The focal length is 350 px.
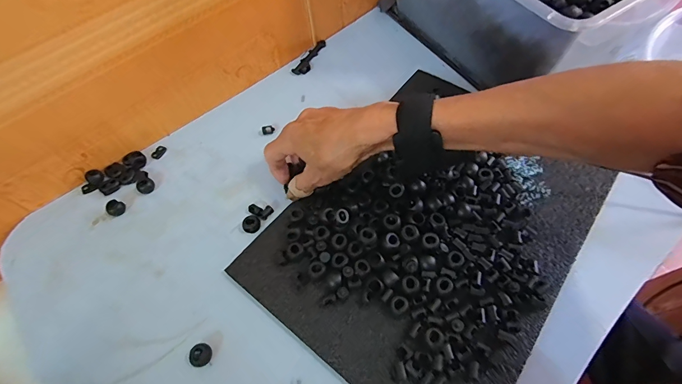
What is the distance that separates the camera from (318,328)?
0.297 metres

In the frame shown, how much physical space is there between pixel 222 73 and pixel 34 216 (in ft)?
0.841

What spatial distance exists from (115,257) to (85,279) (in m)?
0.030

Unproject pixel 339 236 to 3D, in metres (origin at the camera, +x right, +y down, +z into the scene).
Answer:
(-0.001, 0.041, 0.325)

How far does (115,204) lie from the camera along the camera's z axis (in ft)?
1.226

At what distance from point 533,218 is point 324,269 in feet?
0.674

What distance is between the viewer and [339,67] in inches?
19.06

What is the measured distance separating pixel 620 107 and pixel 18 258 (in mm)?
507

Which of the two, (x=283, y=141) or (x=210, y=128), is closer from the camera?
(x=283, y=141)

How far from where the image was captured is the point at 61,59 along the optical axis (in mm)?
311

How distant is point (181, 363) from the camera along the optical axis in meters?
0.293

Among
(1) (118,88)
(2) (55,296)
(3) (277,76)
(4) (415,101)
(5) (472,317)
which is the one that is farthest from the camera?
(3) (277,76)

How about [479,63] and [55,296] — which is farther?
[479,63]

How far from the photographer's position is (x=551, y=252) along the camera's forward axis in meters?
0.321

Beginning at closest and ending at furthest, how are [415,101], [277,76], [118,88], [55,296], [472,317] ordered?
[472,317] < [55,296] < [118,88] < [415,101] < [277,76]

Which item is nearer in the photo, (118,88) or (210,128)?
(118,88)

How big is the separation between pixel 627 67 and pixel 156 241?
402 millimetres

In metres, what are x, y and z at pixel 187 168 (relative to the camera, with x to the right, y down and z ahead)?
(-0.176, -0.027, 0.402)

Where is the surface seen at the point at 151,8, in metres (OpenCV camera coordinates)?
(-0.180, -0.174, 0.335)

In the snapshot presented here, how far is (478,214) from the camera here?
0.334 metres

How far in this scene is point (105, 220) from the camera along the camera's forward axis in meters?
0.373

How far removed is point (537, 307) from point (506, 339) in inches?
1.50

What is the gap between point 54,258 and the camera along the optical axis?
345 millimetres
